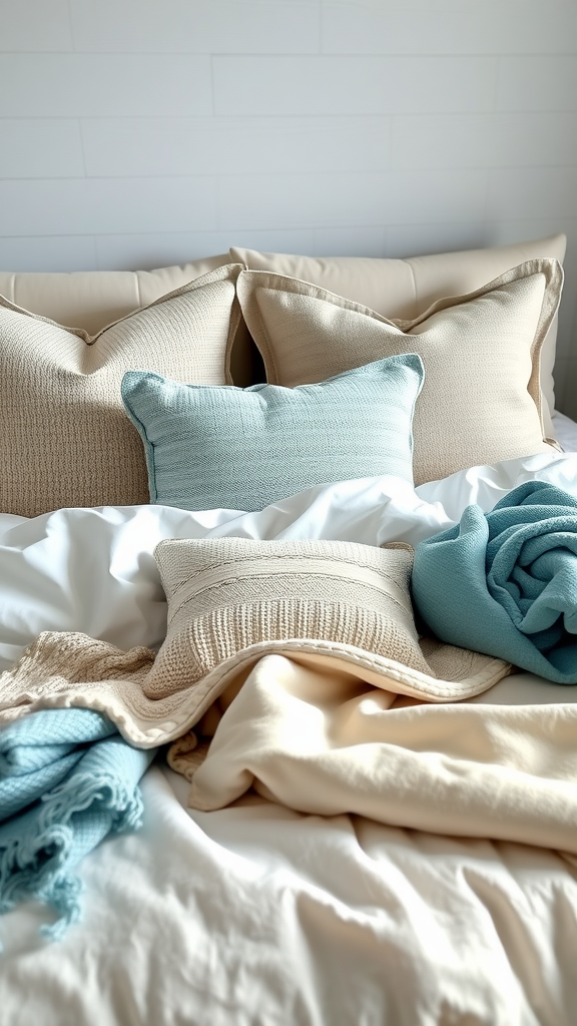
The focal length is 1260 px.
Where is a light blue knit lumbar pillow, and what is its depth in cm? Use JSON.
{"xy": [273, 433], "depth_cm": 212.4}
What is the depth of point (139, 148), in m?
2.60
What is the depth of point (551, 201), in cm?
289.6
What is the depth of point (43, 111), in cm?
252.9
